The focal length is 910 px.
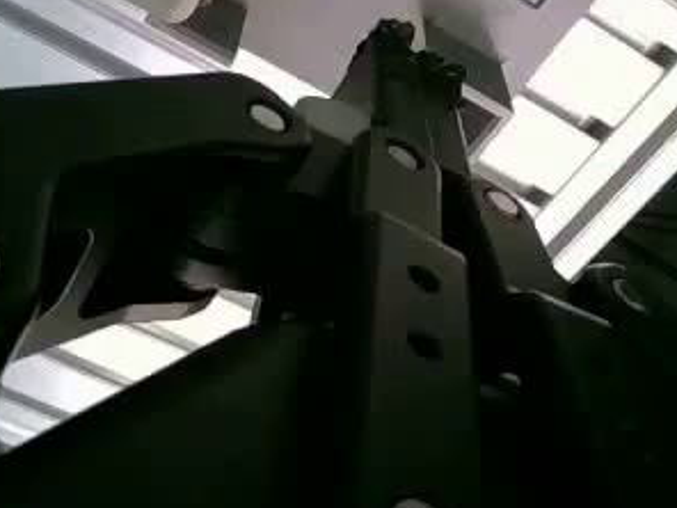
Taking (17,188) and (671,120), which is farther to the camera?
(671,120)

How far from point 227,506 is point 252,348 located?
0.060 ft

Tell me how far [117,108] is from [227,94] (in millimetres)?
17

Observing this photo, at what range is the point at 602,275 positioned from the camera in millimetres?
120

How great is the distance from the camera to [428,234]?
0.107m

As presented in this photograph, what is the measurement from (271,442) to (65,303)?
0.120ft

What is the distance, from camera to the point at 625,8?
0.339 meters

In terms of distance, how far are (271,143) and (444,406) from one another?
43 millimetres

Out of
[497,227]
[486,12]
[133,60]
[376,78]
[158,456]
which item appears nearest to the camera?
[158,456]

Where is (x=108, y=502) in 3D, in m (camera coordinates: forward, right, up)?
(0.065, -0.016, -0.017)

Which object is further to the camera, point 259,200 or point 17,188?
point 259,200

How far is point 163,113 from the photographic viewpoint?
10.4cm

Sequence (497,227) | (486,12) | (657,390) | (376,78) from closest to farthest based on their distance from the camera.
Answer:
1. (657,390)
2. (497,227)
3. (376,78)
4. (486,12)

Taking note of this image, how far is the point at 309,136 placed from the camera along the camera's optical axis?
11.4cm

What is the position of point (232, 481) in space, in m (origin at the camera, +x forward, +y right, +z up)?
(0.071, -0.008, -0.017)

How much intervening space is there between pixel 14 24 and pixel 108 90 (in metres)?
0.270

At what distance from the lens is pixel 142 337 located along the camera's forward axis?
1.456 feet

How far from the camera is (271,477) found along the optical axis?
0.239 feet

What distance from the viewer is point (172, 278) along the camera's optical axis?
0.369 feet

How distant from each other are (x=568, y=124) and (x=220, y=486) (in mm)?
327

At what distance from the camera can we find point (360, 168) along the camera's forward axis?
0.113 metres

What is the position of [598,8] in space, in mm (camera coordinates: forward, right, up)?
(339, 99, 94)

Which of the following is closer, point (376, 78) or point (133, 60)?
point (376, 78)
